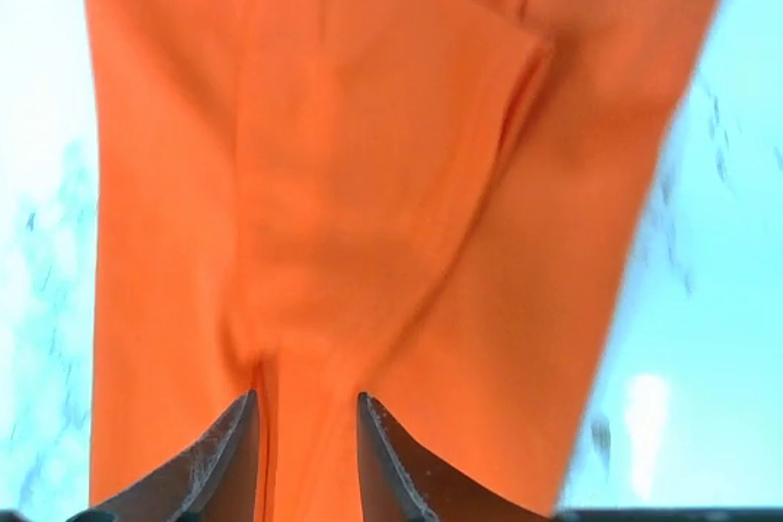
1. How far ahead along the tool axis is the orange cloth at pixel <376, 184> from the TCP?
10.7 cm.
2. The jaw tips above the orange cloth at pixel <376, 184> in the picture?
No.
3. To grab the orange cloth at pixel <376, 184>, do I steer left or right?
Going by the photo, right.
